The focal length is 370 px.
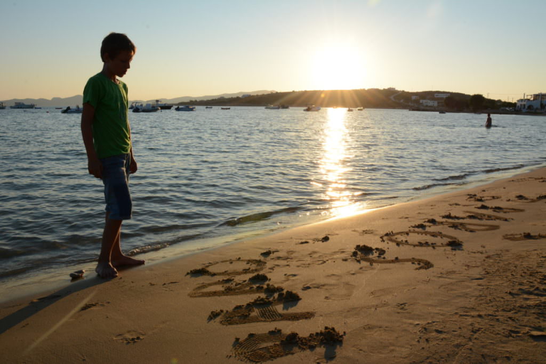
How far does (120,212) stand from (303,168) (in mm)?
11197

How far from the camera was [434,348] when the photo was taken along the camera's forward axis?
255 cm

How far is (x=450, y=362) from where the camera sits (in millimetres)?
2375

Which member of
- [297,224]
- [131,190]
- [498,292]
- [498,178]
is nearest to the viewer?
[498,292]

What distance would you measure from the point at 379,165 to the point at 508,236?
36.1 feet

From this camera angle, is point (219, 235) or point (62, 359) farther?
point (219, 235)

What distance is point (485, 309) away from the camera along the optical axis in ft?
9.83

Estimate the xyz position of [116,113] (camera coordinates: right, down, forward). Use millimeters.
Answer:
(-1714, -753, 4090)

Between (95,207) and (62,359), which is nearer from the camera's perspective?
(62,359)

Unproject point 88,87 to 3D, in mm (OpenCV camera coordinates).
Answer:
(-1894, -973, 3828)

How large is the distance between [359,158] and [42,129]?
3562cm

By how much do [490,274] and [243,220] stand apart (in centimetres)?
485

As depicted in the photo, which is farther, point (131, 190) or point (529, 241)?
point (131, 190)

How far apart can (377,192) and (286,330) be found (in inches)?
338

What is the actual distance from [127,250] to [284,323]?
11.7 ft

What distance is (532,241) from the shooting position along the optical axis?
4.87 meters

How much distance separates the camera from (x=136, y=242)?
617cm

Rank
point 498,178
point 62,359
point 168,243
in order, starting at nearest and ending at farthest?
point 62,359 → point 168,243 → point 498,178

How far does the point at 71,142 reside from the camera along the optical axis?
25203mm

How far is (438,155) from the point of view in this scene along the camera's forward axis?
20.2 metres

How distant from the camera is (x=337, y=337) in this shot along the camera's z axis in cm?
275

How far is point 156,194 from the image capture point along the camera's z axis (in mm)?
9711

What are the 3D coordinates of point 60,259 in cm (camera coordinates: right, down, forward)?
(-306, 112, 538)
